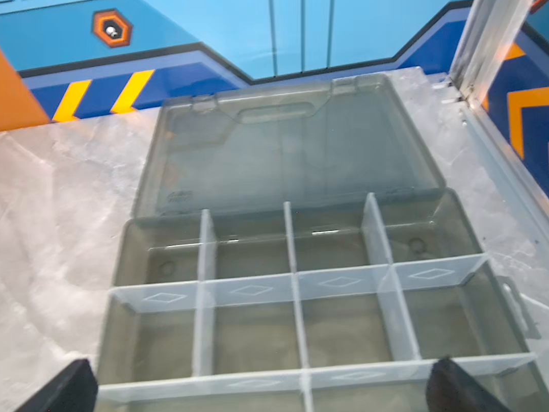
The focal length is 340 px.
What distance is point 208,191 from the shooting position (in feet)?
1.258

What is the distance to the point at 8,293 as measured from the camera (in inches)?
13.09

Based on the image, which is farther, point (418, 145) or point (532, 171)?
point (532, 171)

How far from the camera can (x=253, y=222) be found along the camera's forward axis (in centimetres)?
32.8

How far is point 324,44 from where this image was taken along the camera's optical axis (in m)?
0.443

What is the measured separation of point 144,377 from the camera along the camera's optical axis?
28.5 centimetres

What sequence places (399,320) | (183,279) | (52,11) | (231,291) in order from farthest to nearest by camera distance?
(52,11) > (183,279) > (231,291) > (399,320)

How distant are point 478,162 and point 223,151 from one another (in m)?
0.288

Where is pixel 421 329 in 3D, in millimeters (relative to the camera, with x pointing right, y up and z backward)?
(120, -93, -293)

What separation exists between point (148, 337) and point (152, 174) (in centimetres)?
17.6

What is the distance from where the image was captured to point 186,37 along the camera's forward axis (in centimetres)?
40.4

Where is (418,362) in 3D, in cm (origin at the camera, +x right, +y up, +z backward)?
(9.1, -9.2, -22.7)

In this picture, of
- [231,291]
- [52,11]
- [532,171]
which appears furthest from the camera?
[532,171]

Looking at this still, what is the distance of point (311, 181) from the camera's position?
382mm

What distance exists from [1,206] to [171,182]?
201 mm

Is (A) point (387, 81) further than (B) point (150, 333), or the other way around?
(A) point (387, 81)

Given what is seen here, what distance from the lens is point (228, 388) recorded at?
10.01 inches

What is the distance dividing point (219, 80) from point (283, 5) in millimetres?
123

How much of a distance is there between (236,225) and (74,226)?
0.186 metres

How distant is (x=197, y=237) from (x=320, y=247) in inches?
4.81

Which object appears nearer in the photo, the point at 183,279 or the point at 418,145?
the point at 183,279

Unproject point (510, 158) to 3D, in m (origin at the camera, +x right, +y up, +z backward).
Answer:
(0.299, 0.057, -0.444)

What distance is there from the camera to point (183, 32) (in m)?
0.399
